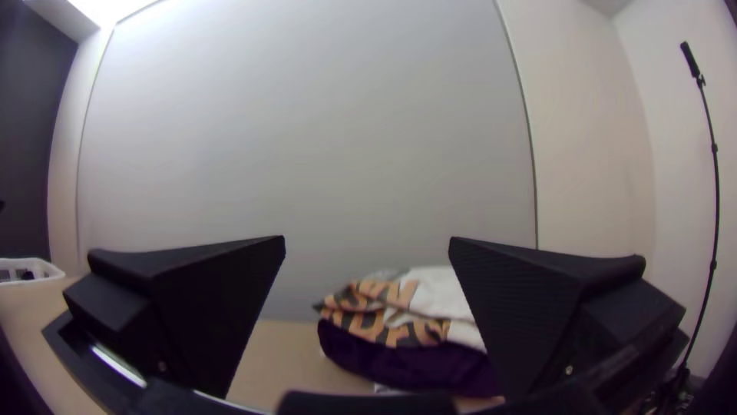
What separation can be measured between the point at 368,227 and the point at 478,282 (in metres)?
0.604

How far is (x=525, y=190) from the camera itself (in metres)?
0.708

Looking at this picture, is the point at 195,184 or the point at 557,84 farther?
the point at 557,84

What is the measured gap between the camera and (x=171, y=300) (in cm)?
4.0

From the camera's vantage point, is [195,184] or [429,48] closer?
[195,184]

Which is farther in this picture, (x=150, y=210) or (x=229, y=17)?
(x=229, y=17)

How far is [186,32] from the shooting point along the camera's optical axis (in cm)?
72.3

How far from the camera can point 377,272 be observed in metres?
0.660

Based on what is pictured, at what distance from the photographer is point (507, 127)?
0.729 m

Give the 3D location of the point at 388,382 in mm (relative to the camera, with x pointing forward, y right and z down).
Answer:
(271, 25, 273)

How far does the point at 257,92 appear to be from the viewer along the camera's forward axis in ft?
2.312

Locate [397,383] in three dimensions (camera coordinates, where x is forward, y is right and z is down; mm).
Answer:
(264, 37, 269)

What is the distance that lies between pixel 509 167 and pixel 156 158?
112.7 cm

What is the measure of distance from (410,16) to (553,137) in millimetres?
632

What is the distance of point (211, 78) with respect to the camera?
70.5cm

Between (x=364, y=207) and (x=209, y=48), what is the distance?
754mm

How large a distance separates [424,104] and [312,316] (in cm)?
66.9

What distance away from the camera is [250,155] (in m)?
0.682

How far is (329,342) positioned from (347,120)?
543 millimetres

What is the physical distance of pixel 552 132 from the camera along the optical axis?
2.407 ft

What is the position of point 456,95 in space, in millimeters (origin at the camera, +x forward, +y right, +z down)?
(732, 260, -240)
